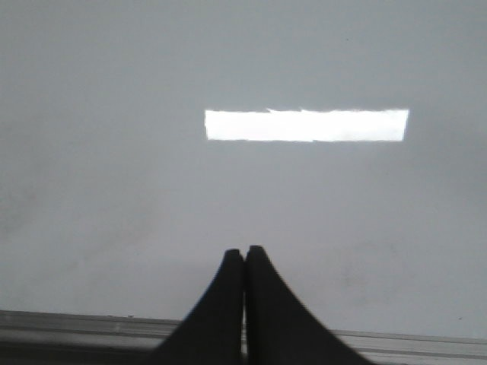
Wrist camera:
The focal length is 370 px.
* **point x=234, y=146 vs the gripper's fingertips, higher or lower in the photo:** higher
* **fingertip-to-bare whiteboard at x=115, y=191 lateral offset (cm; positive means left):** 9.5
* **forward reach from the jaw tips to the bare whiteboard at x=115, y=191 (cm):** 15.6
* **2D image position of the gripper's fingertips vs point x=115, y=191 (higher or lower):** lower
